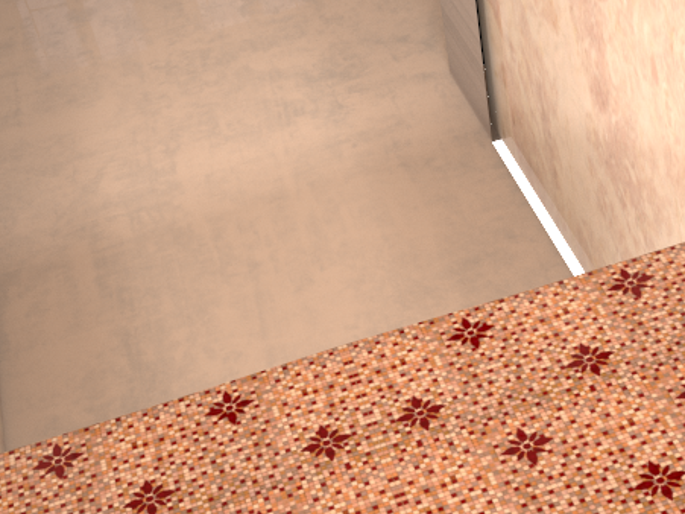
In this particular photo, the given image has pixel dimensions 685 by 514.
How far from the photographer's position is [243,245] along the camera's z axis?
32.2 ft

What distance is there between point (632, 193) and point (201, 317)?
3264 mm

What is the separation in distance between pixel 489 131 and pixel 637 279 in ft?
19.2

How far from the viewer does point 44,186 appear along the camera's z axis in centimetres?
1083

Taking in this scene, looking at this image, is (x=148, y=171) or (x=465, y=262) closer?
(x=465, y=262)

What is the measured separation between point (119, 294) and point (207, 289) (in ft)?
2.14

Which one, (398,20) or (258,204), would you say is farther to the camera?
(398,20)

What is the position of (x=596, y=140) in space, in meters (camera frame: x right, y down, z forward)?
(1.49, -0.68, 7.87)

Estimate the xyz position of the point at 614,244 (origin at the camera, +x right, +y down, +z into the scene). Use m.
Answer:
(1.65, -0.08, 8.09)

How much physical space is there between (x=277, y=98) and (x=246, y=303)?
2.51 metres

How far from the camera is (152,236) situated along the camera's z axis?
10089 millimetres

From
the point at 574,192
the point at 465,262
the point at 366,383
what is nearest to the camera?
the point at 366,383

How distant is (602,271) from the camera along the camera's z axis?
4.51 meters

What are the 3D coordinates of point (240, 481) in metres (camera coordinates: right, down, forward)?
(-0.31, 0.69, 4.08)

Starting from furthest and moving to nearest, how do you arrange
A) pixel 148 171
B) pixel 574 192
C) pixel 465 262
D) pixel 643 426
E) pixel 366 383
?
pixel 148 171
pixel 465 262
pixel 574 192
pixel 366 383
pixel 643 426

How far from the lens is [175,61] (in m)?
11.9

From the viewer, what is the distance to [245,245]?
9.81 meters

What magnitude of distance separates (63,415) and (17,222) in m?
2.27

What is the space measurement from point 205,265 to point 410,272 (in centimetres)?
153

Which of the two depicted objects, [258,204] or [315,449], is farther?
[258,204]

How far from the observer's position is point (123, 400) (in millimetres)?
8795

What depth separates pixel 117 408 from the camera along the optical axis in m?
8.75

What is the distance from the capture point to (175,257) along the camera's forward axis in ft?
32.3
